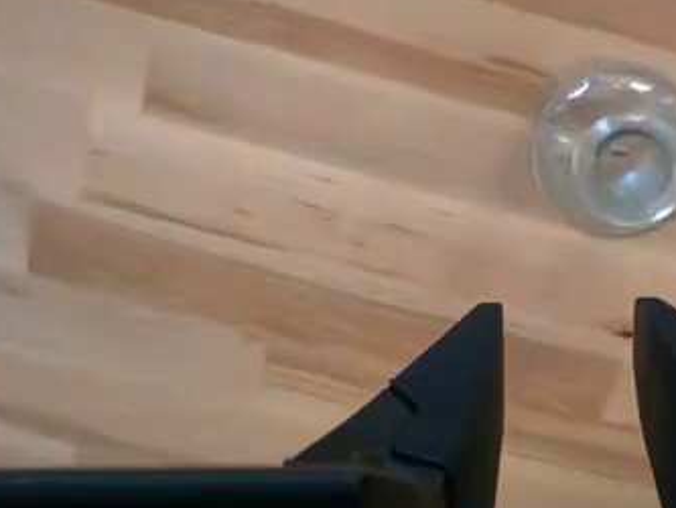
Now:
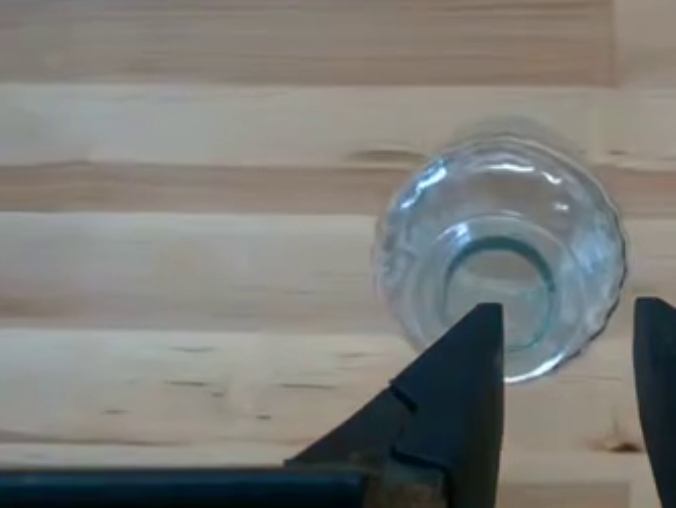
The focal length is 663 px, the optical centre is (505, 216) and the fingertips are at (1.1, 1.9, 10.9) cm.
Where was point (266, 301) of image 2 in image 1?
[390, 154]
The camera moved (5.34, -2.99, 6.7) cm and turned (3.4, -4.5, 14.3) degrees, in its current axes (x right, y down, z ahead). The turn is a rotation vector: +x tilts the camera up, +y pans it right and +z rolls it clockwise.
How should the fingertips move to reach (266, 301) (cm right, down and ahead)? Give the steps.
In image 1: (390, 154)
Lens distortion: small
Without the rotation = (390, 154) rotated by (-3.4, 4.5, -14.3) degrees = (436, 217)
Shift in x = 436 − 266 = 170 px
Pixels from centre = 436 − 505 = -69 px
Depth = (focal length × move right − pixels from centre × move ahead) ÷ shift = (663 × 5.34 − (-69) × 6.7) ÷ 170 = (3540.42 − (-462.3)) ÷ 170 = 4002.72 ÷ 170 = 23.5 cm
Right of the camera = (x − centre x) × depth ÷ focal length = (266 − 505) × 23.5 ÷ 663 = -8.5 cm
Down from the camera = (y − centre y) × depth ÷ focal length = (301 − 216) × 23.5 ÷ 663 = 3.0 cm
From the fingertips = (right, down, depth) − fingertips = (-8.5, 3.0, 23.5) − (1.1, 1.9, 10.9) = (-9.6, 1.1, 12.6) cm
Is that point where the fingertips would close? no
